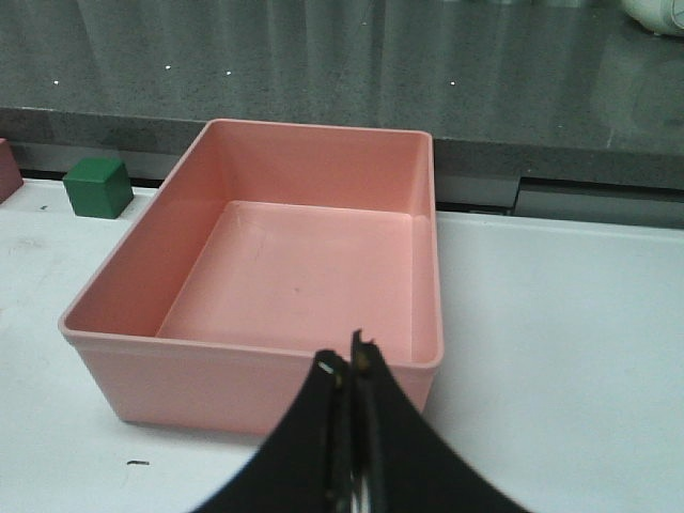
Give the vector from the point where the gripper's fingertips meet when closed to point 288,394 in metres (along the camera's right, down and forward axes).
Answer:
(-0.036, 0.067, 0.229)

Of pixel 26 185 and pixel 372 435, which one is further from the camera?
pixel 26 185

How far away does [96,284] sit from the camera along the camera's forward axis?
37.0 centimetres

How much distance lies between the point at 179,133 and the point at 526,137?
384mm

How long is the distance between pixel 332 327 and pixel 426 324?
0.112 metres

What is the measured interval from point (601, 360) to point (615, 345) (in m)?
0.025

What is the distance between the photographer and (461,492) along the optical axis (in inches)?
2.54

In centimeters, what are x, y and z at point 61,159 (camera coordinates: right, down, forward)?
(-33.6, -10.2, 64.3)

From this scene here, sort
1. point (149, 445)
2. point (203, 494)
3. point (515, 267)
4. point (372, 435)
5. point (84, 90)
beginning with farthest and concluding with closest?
point (84, 90) > point (515, 267) > point (149, 445) > point (203, 494) > point (372, 435)

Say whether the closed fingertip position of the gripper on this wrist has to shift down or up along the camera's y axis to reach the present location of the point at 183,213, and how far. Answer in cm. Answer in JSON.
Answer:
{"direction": "up", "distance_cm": 6.1}

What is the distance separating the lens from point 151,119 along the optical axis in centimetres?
59.0

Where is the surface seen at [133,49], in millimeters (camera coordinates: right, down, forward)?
(-291, -276, 753)

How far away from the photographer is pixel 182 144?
0.604m

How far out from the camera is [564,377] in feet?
1.426

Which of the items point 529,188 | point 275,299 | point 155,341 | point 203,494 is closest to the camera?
point 155,341

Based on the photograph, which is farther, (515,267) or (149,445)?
(515,267)

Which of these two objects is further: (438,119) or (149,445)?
(438,119)

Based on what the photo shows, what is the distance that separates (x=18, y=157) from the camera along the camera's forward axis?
649mm

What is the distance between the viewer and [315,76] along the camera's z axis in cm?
69.8

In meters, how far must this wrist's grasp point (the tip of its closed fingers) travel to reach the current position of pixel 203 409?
0.283

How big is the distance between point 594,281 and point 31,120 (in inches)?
25.16

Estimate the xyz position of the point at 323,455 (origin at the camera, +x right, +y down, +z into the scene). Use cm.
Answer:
(-0.2, 3.0, 7.4)

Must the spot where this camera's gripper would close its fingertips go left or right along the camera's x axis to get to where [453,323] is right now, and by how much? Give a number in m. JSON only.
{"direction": "right", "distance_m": 0.102}

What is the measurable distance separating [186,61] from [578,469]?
2.154 ft

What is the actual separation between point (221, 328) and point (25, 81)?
443 mm

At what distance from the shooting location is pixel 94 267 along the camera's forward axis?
0.532 meters

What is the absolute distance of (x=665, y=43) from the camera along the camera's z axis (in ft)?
2.712
